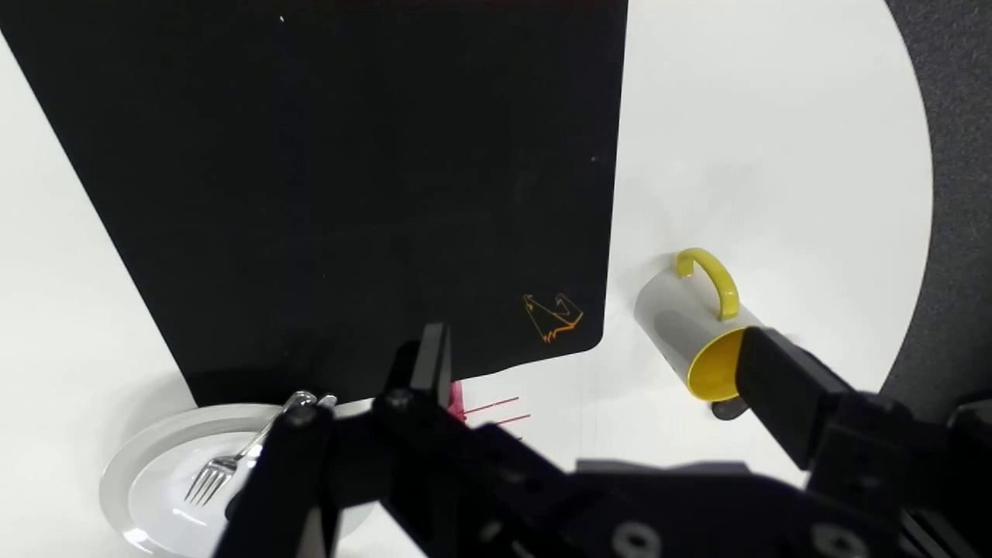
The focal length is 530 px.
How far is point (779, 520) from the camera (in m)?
0.075
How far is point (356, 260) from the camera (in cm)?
41.7
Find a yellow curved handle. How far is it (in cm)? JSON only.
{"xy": [690, 256], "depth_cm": 45.5}
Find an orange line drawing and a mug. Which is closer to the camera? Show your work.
Orange line drawing: pixel (559, 320), depth ~ 49.8 cm
Mug: pixel (694, 332), depth ~ 43.4 cm
Depths: 43.4 < 49.8
Closer to the camera: mug
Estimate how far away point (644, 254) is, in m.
0.479
